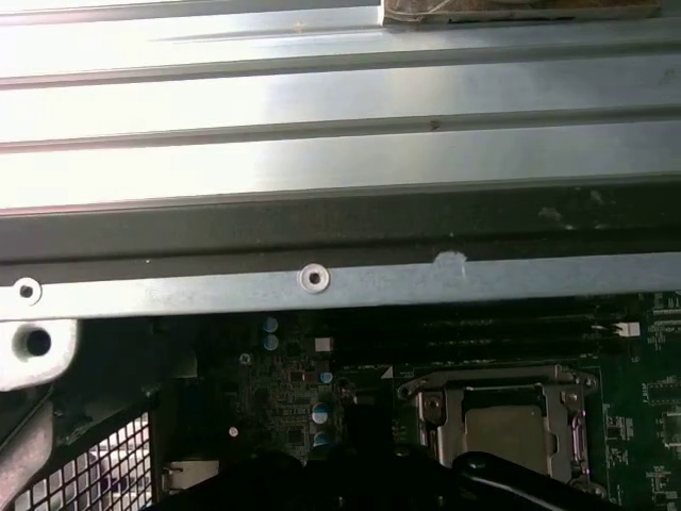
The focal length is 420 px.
Query: What's the distance from my viewpoint to the spot at (x=491, y=459)? Round it. Write numbers in words.
Result: eleven centimetres
Query: Compute the norm of the vector from the spot at (x=564, y=294) to the spot at (x=205, y=348). Round it. Write numbers in words.
Result: nineteen centimetres
Query: how far is it the spot at (x=649, y=99) to the spot at (x=283, y=112)
Round it. Write numbers in words.
Result: twenty-two centimetres
Query: Find the distance between the spot at (x=649, y=99) and the camera. Round it. Write numbers in words.
Result: twenty-five centimetres
